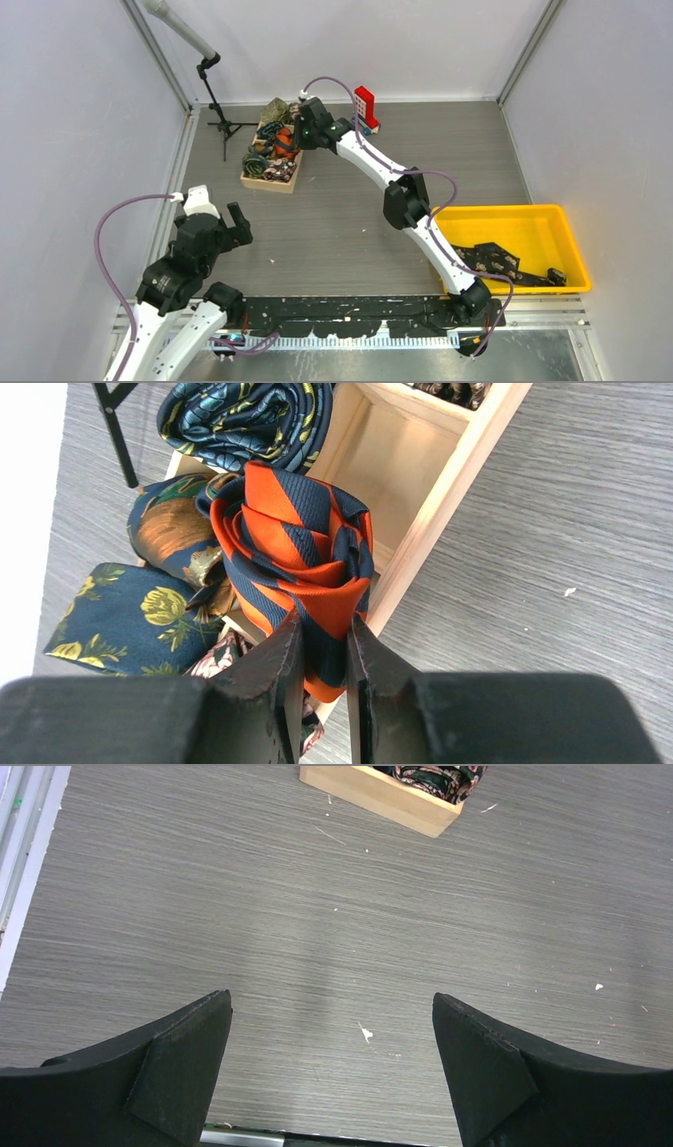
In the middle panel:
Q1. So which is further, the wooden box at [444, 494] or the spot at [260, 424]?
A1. I'd go with the spot at [260, 424].

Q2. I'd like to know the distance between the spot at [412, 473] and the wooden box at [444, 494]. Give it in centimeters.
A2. 5.7 centimeters or so.

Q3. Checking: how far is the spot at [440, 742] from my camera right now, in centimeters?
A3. Close to 3.7 centimeters.

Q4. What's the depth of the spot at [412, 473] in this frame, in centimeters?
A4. About 19.5 centimeters.

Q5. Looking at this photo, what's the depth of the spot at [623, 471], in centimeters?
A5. It's 16.0 centimeters away.

